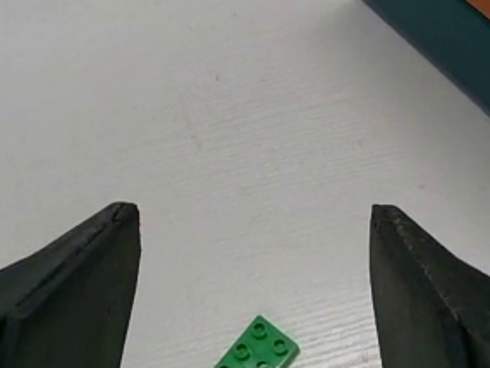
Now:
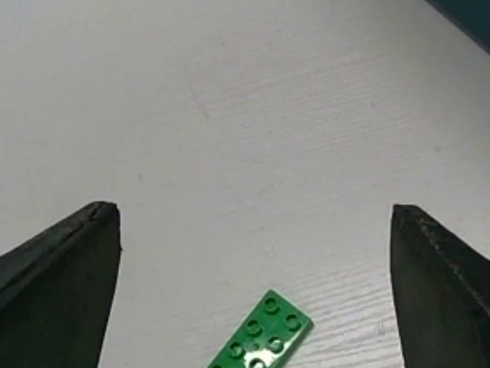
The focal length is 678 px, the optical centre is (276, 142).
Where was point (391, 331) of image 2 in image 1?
[373, 358]
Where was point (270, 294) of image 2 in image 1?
[259, 320]
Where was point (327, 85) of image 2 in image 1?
[317, 121]
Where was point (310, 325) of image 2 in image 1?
[296, 351]
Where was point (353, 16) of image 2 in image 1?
[343, 57]
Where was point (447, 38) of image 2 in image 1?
[432, 82]
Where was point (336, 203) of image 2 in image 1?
[323, 234]
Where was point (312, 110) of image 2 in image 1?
[301, 145]
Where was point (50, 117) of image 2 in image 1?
[45, 141]
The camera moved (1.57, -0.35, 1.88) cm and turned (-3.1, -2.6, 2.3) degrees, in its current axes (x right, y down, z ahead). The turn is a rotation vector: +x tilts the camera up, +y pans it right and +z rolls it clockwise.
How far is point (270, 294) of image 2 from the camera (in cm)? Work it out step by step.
Match in image 1: (259, 320)
Lens distortion: small
With the camera's turn undone = (259, 320) rotated by (3.1, 2.6, -2.3) degrees = (296, 281)
Disparity in x = 296 - 270 = 26 px
Pixels from centre = 296 - 276 = 20 px
Depth = (focal length × move right - pixels from centre × move ahead) / disparity = (678 × 1.57 - 20 × 1.88) / 26 = (1064.46 - 37.6) / 26 = 1026.86 / 26 = 39.5 cm
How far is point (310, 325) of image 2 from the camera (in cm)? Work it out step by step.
Match in image 1: (296, 351)
Lens distortion: small
With the camera's turn undone = (296, 351) rotated by (3.1, 2.6, -2.3) degrees = (334, 310)
Disparity in x = 334 - 310 = 24 px
Pixels from centre = 334 - 276 = 58 px
Depth = (focal length × move right - pixels from centre × move ahead) / disparity = (678 × 1.57 - 58 × 1.88) / 24 = (1064.46 - 109.04) / 24 = 955.42 / 24 = 39.8 cm
